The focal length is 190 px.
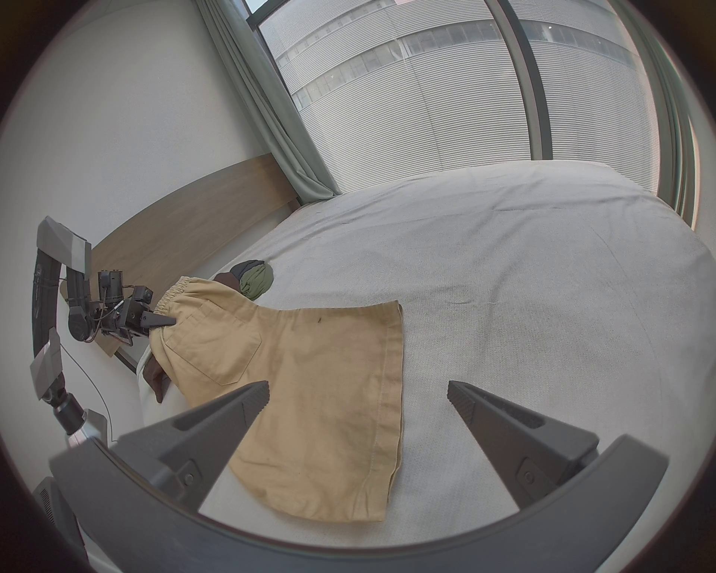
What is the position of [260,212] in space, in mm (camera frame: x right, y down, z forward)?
(-623, -483, 1120)

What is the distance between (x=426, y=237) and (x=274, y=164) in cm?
132.2

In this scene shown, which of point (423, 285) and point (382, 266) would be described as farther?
point (382, 266)

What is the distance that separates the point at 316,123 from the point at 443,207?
1.147 m

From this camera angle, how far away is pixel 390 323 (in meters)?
0.247

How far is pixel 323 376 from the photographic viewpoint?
0.763 ft

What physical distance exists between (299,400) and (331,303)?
0.170 m

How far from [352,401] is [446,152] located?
4.122 ft

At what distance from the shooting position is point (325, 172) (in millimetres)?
1177

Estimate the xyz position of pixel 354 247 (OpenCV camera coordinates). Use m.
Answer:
(-0.007, -0.102, 0.487)

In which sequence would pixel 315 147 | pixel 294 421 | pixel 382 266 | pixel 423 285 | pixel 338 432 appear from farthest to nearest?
pixel 315 147
pixel 382 266
pixel 423 285
pixel 294 421
pixel 338 432

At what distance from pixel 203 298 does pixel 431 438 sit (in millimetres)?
416

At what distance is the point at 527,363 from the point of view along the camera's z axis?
0.144 m

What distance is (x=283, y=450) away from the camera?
169 millimetres

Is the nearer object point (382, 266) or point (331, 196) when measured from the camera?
point (382, 266)

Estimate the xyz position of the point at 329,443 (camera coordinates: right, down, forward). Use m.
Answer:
(-0.028, 0.159, 0.164)

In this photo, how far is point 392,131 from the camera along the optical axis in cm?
93.6

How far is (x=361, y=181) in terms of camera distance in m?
1.212

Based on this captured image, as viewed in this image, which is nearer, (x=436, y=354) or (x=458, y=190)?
(x=436, y=354)

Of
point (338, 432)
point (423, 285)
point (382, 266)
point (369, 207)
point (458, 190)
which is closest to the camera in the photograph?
point (338, 432)

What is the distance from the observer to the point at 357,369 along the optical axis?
223 millimetres

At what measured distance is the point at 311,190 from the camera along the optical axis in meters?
1.220

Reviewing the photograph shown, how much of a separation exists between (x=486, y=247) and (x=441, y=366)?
0.237 meters
